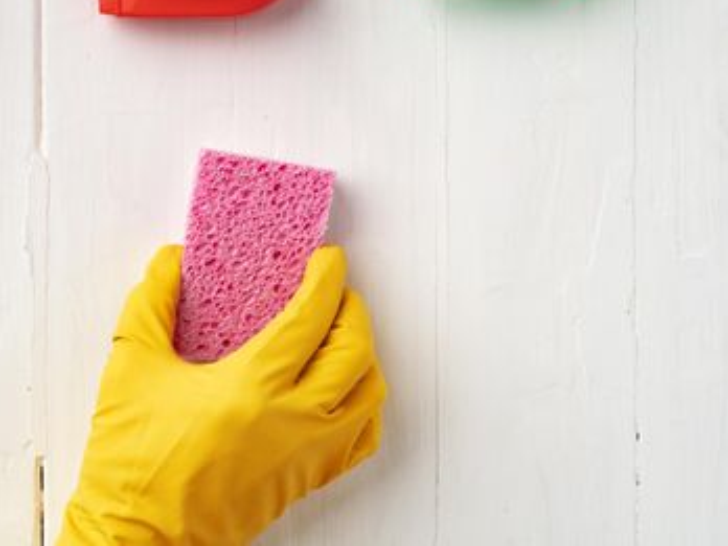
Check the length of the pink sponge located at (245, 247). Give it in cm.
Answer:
10.4 cm.
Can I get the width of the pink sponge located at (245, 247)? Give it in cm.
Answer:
6.0 cm.
